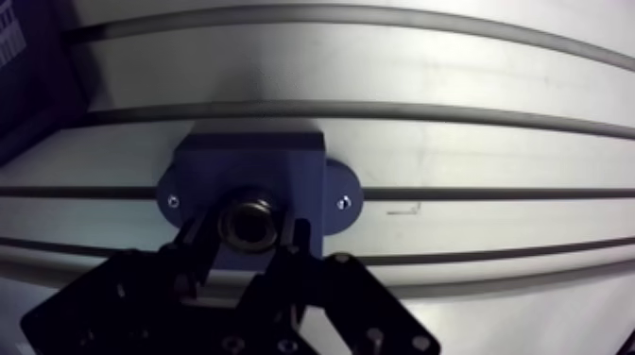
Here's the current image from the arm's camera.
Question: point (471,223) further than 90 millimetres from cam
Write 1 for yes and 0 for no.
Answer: 1

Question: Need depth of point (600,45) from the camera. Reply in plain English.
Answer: 161 millimetres, roughly.

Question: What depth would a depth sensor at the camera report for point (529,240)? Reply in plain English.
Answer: Roughly 228 millimetres.

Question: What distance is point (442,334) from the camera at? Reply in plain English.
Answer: Roughly 256 millimetres.

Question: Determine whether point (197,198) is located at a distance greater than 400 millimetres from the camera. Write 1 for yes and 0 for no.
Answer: 0

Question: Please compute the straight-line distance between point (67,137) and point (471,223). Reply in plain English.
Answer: My estimate is 265 millimetres.

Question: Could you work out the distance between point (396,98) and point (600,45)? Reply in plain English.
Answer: I'd say 145 millimetres.

